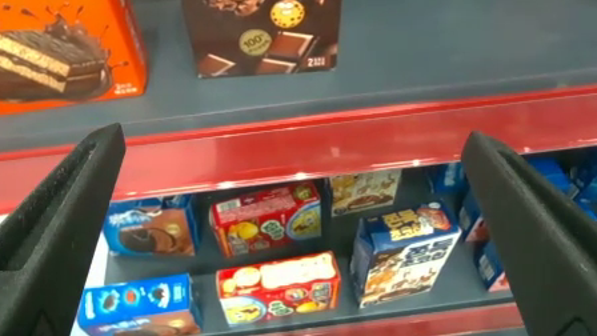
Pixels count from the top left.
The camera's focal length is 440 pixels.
At what distance from the camera does the spot at (60, 178) appear?
A) 96 millimetres
B) 257 millimetres
C) 157 millimetres
A) 96 millimetres
Of the two, the spot at (561, 72) and the spot at (201, 278), which one is farther back?
A) the spot at (201, 278)
B) the spot at (561, 72)
A) the spot at (201, 278)
I'd like to know the distance between the spot at (201, 278) and the spot at (79, 48).
A) 102 millimetres
B) 205 millimetres
C) 412 millimetres
C) 412 millimetres
i need the depth for the spot at (577, 84)
A) 469 millimetres
B) 805 millimetres
C) 1384 millimetres
D) 273 millimetres
D) 273 millimetres
Camera distance of the spot at (345, 279)?
A) 358 millimetres
B) 563 millimetres
B) 563 millimetres
Camera-to-spot at (79, 48) range?
A) 114 millimetres
B) 214 millimetres
B) 214 millimetres
